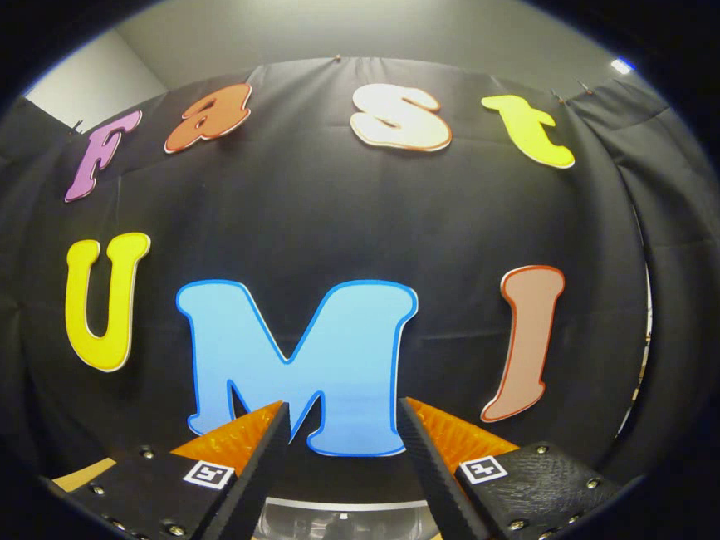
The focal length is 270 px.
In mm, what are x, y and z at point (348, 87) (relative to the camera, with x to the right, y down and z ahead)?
(-14, -444, 441)

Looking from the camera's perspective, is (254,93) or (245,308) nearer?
(245,308)

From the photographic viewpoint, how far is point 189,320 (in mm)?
312

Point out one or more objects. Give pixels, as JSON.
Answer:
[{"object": "lid", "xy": [346, 513]}]

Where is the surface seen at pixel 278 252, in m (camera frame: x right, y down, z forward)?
(-0.108, -0.027, 0.343)

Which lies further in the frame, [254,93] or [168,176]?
[254,93]

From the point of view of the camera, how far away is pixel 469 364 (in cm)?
32.3

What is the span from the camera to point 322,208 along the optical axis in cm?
36.1

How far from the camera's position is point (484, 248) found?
1.165ft

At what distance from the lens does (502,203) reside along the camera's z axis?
377 millimetres

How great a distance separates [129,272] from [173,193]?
0.571 ft

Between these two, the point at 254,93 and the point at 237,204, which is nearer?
the point at 237,204

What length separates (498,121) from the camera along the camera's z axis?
43.8cm

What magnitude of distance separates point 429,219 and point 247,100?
475 millimetres

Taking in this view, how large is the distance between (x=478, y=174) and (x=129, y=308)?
637 millimetres

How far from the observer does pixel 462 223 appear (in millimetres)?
362

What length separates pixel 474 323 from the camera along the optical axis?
332 millimetres

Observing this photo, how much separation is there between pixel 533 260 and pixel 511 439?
1.141 ft
